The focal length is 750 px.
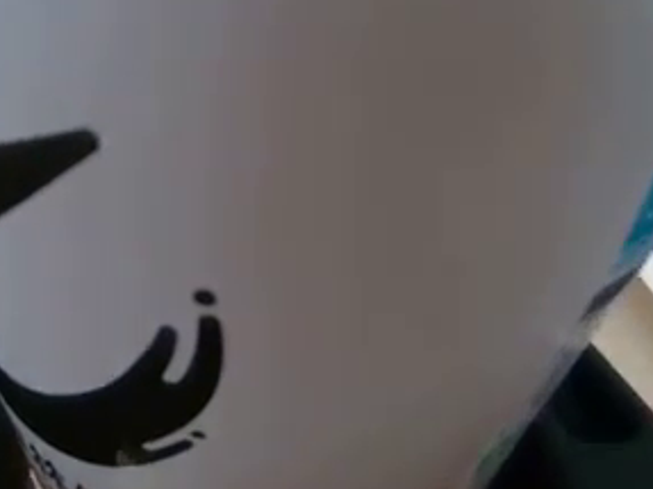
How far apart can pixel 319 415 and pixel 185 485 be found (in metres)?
0.015

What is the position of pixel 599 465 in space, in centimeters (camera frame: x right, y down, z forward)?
(2.7, 2.3, 8.3)

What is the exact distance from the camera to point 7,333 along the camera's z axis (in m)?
0.062

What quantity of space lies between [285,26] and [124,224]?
18 mm

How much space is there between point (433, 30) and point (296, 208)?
1.5cm

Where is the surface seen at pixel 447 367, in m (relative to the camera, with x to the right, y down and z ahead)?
(0.010, 0.010, 0.065)

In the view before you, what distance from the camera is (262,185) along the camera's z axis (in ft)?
0.173

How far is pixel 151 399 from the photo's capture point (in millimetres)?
63

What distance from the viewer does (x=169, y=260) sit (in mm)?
55

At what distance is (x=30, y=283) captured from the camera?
2.29 inches

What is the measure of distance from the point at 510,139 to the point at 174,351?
3.0cm

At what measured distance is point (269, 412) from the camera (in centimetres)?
6.4

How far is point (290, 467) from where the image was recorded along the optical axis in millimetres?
68

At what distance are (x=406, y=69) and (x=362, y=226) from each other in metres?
0.012

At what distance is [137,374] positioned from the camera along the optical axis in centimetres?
6.1

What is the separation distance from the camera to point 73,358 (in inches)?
2.43

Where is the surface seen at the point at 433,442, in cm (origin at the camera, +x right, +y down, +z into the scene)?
(0.9, 1.8, 7.1)
